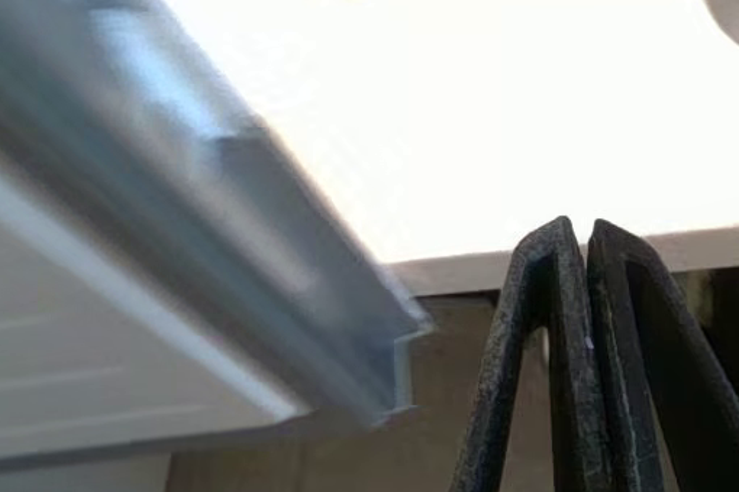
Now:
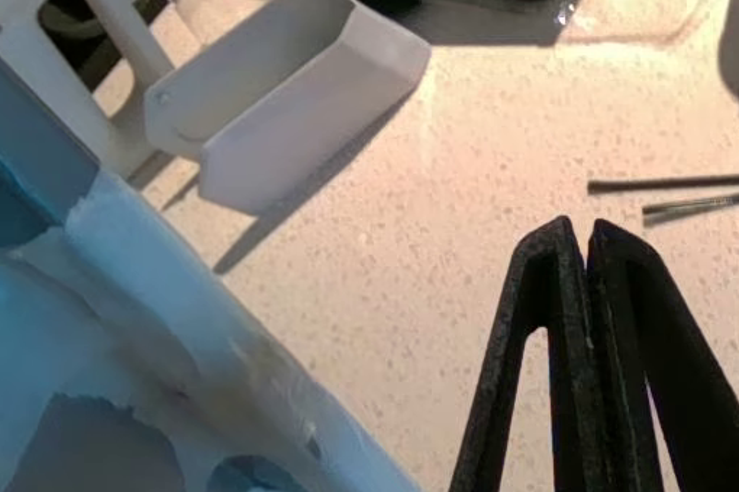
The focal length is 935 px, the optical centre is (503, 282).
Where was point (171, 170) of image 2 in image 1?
out of view
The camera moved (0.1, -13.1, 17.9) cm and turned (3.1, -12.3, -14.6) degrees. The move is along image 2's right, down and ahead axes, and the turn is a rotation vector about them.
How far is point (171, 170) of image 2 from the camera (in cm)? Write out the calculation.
Match in image 1: out of view, so can't triangulate
Estimated depth ~ 57.9 cm
